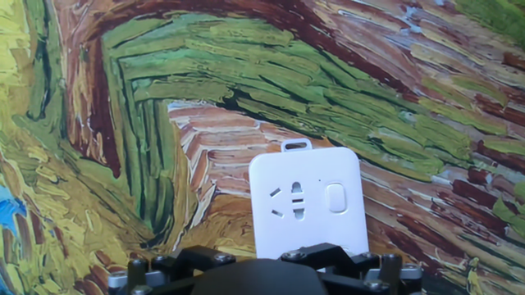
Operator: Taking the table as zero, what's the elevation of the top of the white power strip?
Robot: 31 mm
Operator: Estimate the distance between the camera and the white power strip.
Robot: 235 mm
